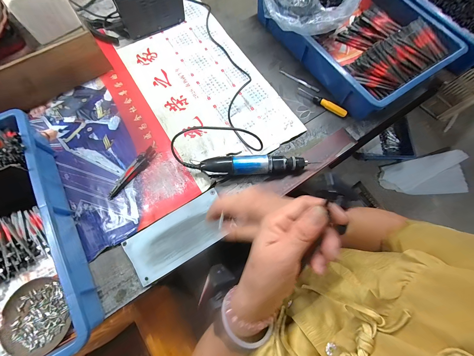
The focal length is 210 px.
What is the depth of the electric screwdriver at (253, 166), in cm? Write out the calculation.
Edges: (196, 168), (311, 163)
Physical size across the view ≈ 23.3 cm
Size in pixels = √((311 − 196)² + (168 − 163)²) = 115 px
Distance = focal length × physical size ÷ size in pixels = 210 × 23.3 ÷ 115 = 42.5 cm
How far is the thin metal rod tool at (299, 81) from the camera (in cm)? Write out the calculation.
Edges: (279, 70), (319, 91)
Physical size across the view ≈ 11.2 cm
Size in pixels = √((319 − 279)² + (91 − 70)²) = 45 px
Distance = focal length × physical size ÷ size in pixels = 210 × 11.2 ÷ 45 = 52.3 cm
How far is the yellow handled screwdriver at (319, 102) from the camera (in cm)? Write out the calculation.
Edges: (297, 89), (346, 115)
Physical size across the view ≈ 12.9 cm
Size in pixels = √((346 − 297)² + (115 − 89)²) = 55 px
Distance = focal length × physical size ÷ size in pixels = 210 × 12.9 ÷ 55 = 49.3 cm
